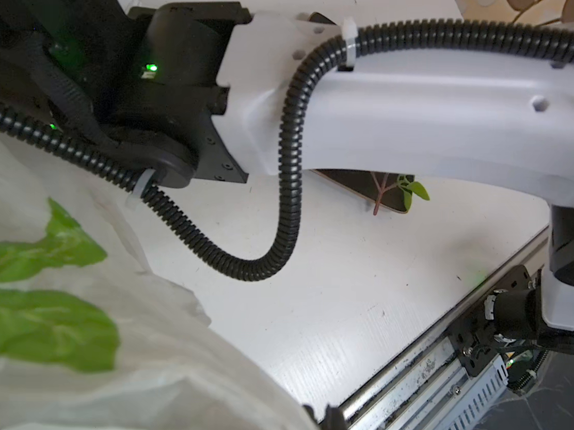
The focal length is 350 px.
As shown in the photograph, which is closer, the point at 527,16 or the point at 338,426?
the point at 338,426

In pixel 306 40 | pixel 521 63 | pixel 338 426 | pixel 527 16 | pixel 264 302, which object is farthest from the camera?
pixel 527 16

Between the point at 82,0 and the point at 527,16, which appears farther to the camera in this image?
the point at 527,16

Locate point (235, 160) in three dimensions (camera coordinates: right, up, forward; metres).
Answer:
(-0.024, 0.025, 0.177)

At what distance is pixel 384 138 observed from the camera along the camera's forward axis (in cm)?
14.7

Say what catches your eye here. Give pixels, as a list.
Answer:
- plastic bag (42, 351)

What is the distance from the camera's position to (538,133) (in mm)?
123

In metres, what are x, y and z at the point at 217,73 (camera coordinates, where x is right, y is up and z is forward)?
(-0.032, 0.062, 0.172)

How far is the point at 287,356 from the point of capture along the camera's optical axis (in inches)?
13.99

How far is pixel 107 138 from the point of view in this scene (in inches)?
6.97

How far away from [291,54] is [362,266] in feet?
0.980

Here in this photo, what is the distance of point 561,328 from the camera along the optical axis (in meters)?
0.331

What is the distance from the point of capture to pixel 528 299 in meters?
0.406

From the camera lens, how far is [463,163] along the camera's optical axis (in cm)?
14.4

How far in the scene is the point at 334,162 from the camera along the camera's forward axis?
0.552ft

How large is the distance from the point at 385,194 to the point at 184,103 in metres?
0.317

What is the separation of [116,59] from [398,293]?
1.202ft

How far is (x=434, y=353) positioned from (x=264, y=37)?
0.404 m
